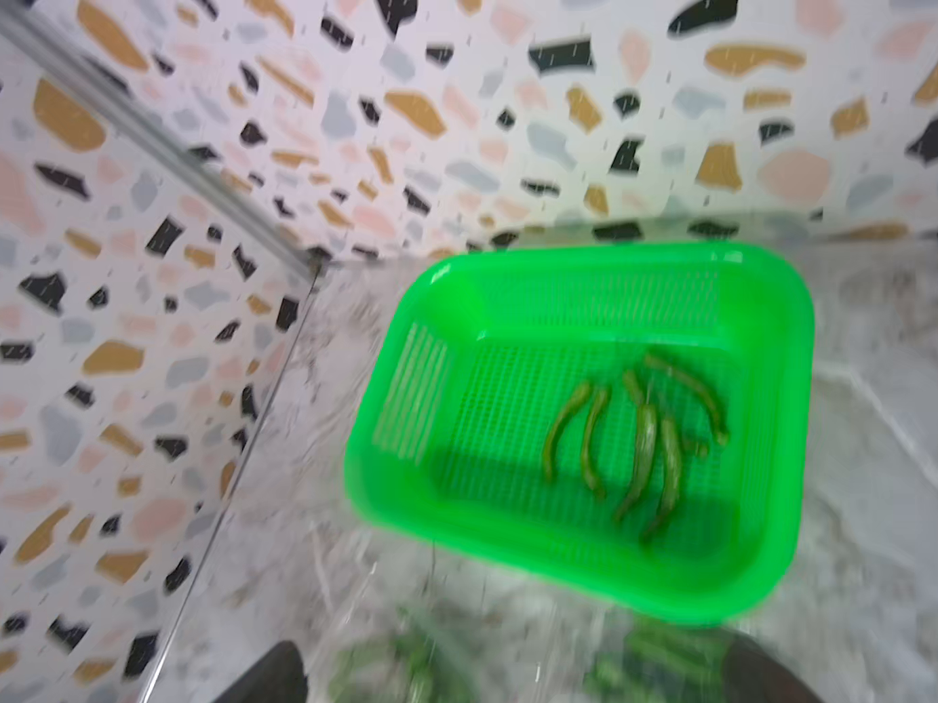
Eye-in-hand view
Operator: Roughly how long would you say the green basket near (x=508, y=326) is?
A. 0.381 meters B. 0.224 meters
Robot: A
